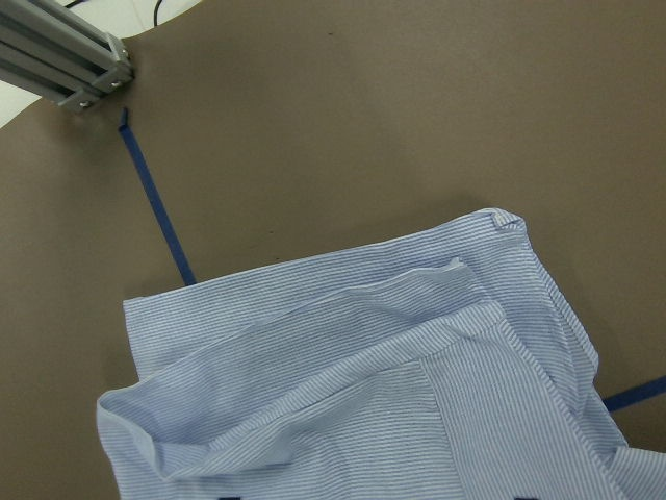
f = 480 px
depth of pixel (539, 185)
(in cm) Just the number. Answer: 32.8
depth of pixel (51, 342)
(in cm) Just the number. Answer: 40.6
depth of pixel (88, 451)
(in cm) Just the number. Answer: 39.7
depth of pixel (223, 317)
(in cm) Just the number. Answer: 36.1
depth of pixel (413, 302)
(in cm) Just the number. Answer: 33.2
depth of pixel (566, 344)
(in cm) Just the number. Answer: 30.4
